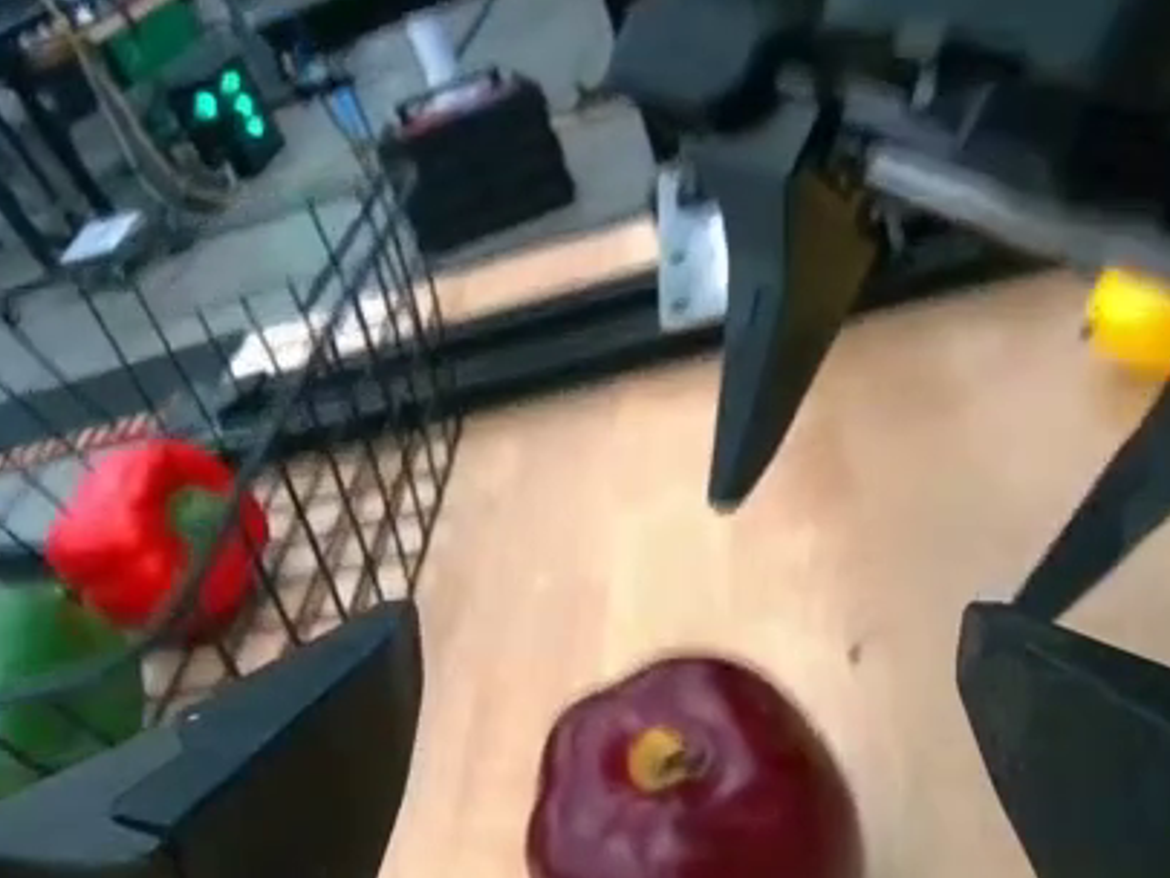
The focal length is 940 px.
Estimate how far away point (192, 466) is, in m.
0.38
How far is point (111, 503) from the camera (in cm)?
36.3
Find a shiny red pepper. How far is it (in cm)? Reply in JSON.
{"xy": [143, 515], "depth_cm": 36.1}
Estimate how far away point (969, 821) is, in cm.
23.5
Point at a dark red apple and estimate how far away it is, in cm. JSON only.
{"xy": [697, 865], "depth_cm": 17.2}
